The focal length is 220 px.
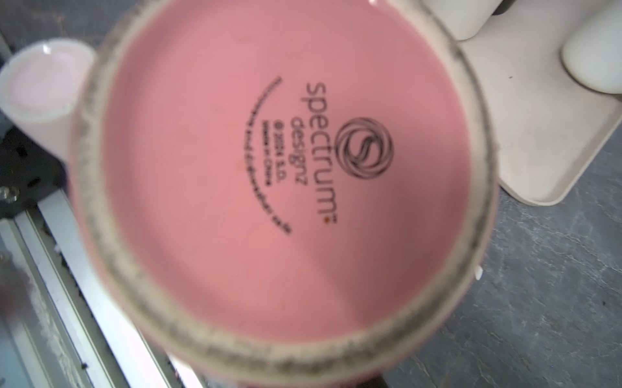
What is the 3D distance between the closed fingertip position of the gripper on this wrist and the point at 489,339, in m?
0.19

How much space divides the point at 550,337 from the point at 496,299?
50 mm

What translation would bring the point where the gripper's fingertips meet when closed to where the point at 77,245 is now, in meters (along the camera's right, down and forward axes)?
(-0.209, -0.002, 0.096)

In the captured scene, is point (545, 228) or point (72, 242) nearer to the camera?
point (72, 242)

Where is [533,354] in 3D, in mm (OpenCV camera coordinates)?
(182, 135, 187)

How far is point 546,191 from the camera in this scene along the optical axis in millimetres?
228

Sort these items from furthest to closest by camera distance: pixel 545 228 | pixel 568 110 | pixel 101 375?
pixel 568 110 > pixel 545 228 > pixel 101 375

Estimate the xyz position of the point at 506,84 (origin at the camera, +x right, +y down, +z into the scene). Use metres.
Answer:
(0.229, -0.117, 0.269)

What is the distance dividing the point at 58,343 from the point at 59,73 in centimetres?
18.8

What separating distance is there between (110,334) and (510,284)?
0.34m

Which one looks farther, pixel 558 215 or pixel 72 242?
pixel 558 215

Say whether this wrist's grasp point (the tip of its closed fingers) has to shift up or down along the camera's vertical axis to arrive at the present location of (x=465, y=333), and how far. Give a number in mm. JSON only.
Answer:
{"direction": "down", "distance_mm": 69}

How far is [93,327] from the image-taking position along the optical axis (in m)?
0.17

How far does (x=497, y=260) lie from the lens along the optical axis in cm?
20.9

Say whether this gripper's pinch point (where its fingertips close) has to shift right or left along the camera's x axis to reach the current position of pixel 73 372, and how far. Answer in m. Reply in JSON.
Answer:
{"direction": "left", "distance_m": 0.184}

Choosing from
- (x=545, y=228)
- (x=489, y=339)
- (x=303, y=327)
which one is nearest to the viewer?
(x=303, y=327)

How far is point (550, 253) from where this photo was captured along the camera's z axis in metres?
0.21

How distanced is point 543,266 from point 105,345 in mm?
385

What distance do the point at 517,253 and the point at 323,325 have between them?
0.783ft

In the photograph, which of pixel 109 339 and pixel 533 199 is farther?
pixel 533 199

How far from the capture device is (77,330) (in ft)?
0.57

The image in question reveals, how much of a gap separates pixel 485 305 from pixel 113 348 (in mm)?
310

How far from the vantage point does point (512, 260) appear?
0.21 metres

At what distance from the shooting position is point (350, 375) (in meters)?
0.06

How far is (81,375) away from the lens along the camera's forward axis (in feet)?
0.54

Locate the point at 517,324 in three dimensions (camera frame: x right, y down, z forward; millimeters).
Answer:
(174, 115, 193)

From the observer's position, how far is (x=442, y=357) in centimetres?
18.3
